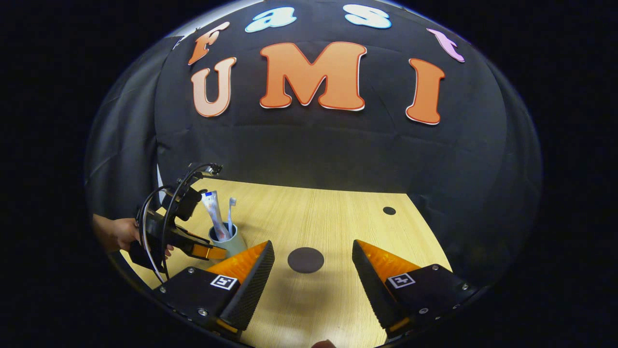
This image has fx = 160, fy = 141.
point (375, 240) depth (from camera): 43.4 cm
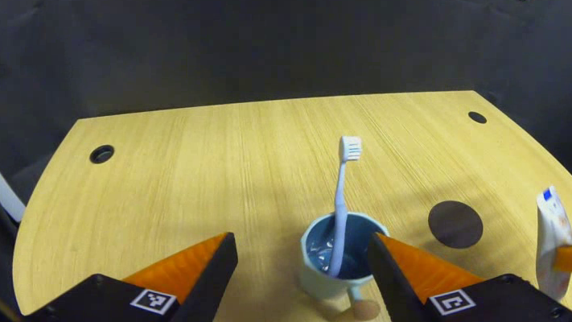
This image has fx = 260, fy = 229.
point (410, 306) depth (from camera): 8.0 cm
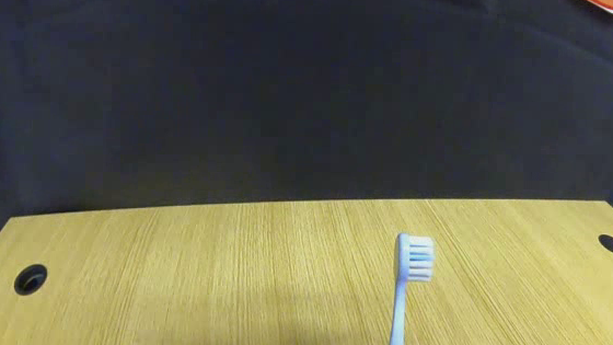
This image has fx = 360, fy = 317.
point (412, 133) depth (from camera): 42.6 cm
